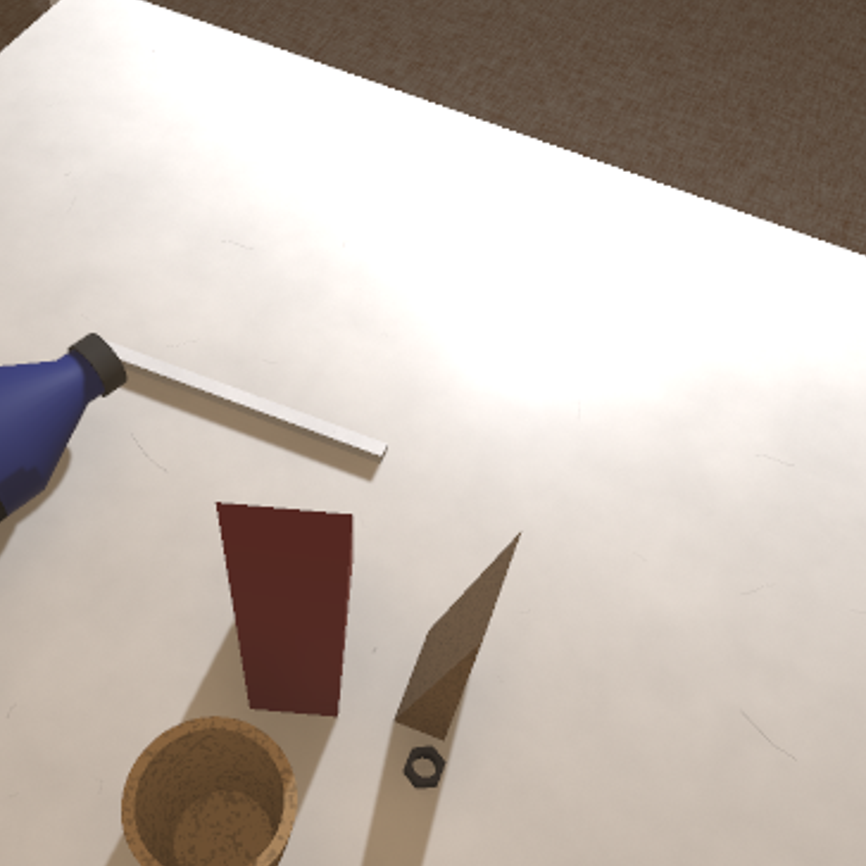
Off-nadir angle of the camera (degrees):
36
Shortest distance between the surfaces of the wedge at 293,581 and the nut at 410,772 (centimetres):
3.6
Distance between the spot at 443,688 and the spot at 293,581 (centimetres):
9.5
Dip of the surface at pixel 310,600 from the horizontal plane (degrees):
90
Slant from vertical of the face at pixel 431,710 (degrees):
0
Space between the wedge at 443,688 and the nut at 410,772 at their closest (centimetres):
0.7
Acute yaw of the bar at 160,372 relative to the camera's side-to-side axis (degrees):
20
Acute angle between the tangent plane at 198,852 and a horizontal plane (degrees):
0
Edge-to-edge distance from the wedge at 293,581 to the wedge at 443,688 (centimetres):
2.5
